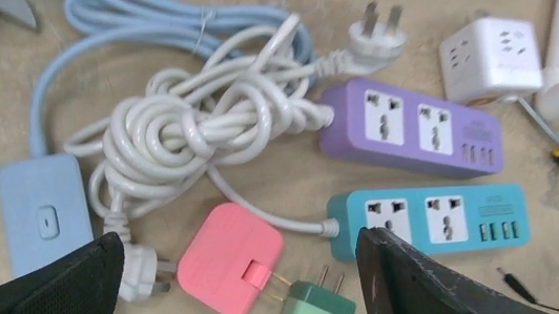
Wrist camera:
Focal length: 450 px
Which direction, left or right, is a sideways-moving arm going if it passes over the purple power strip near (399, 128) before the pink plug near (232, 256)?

left

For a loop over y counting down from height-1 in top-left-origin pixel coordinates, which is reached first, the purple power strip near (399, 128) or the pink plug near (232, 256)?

the pink plug

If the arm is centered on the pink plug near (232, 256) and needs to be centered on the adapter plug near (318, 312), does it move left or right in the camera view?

right

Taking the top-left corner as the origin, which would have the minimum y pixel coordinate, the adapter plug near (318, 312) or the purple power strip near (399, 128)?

the purple power strip

